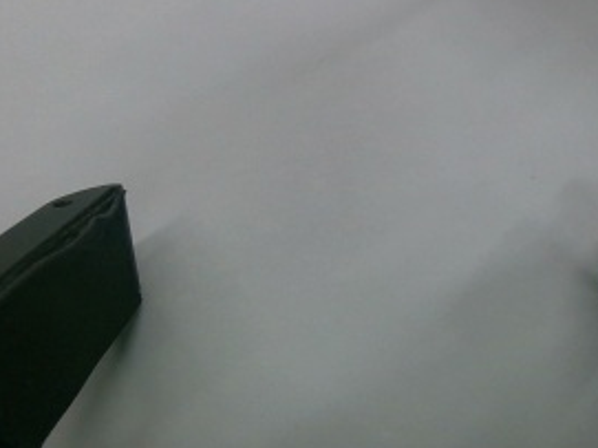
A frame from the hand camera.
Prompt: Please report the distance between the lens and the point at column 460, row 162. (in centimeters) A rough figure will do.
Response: 11 cm.

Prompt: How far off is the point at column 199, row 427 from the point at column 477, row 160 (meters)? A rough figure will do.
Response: 0.08 m.

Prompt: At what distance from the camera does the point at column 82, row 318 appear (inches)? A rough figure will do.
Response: 3 in.

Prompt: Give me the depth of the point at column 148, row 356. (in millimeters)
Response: 85 mm.

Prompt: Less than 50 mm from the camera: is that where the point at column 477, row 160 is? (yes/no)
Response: No.

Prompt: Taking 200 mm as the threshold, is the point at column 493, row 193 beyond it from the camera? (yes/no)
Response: No.

